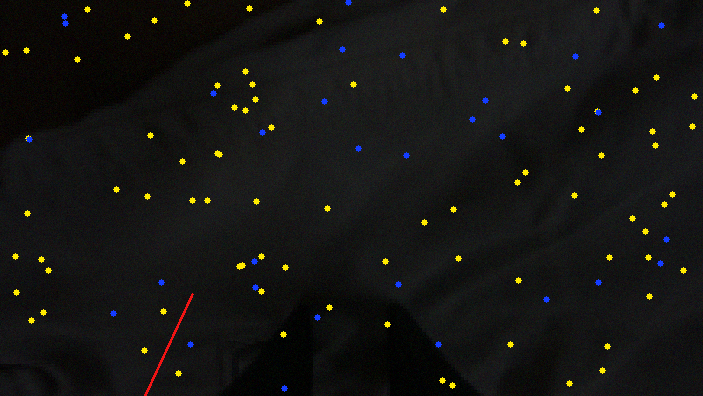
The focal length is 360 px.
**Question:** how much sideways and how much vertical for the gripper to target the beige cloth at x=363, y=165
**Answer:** Right by 0.4 cm, up by 3.8 cm.

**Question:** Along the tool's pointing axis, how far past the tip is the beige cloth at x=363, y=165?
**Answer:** 2.0 cm.

